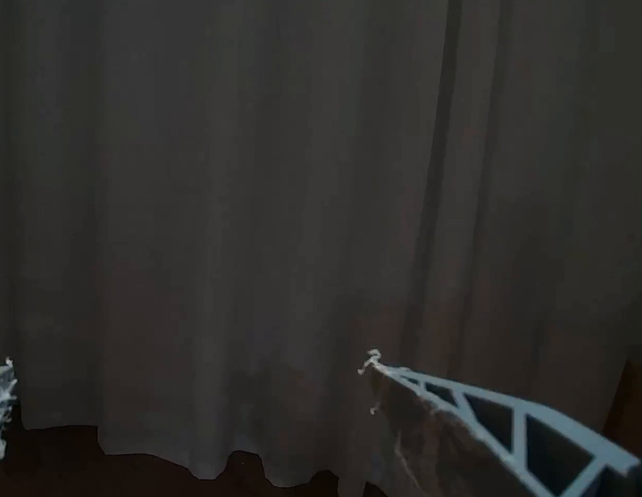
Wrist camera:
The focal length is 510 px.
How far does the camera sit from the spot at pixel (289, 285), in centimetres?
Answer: It's 112.1cm away.
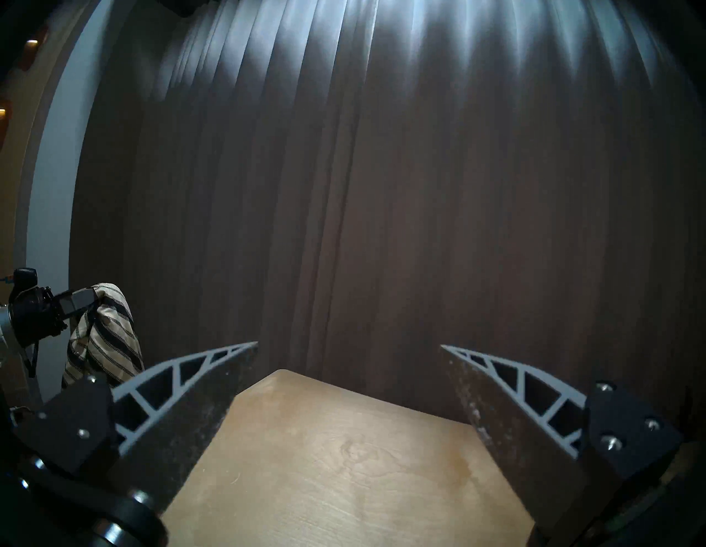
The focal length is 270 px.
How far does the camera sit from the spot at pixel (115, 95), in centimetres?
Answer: It's 151.1cm away.
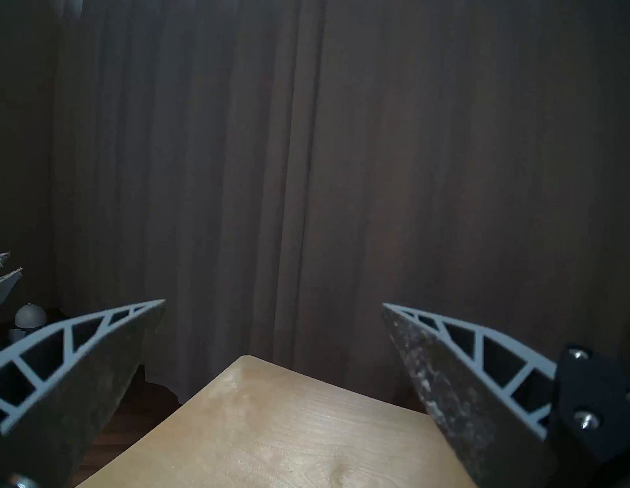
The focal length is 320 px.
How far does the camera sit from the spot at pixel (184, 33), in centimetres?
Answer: It's 118.2cm away.
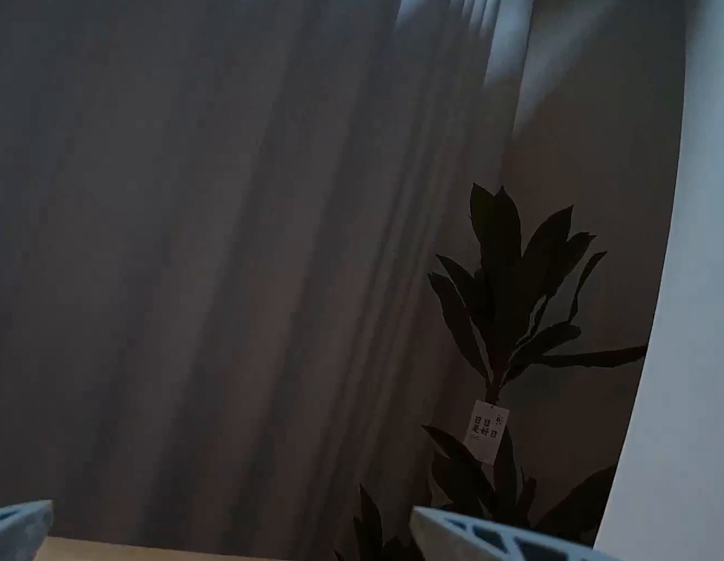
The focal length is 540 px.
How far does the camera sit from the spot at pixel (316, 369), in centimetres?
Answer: It's 122.7cm away.
